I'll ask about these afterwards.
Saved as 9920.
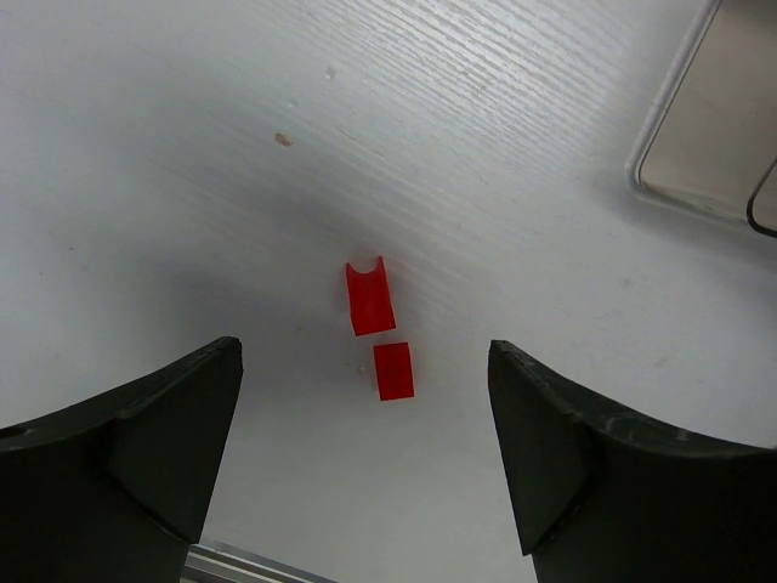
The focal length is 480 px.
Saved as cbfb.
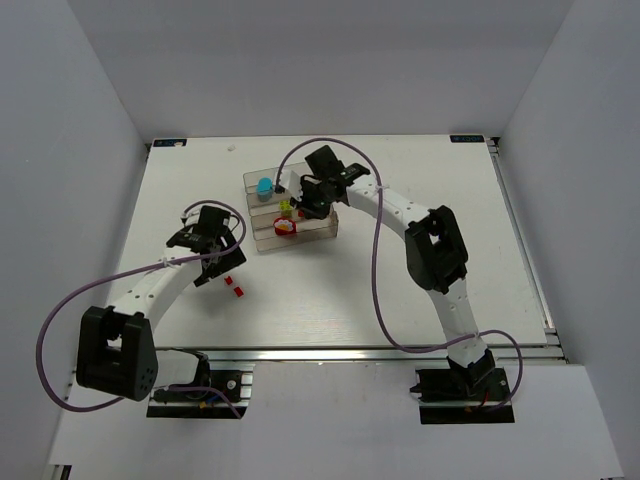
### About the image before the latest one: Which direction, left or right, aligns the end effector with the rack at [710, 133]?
right

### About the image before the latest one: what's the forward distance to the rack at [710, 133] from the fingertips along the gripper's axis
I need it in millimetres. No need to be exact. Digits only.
87

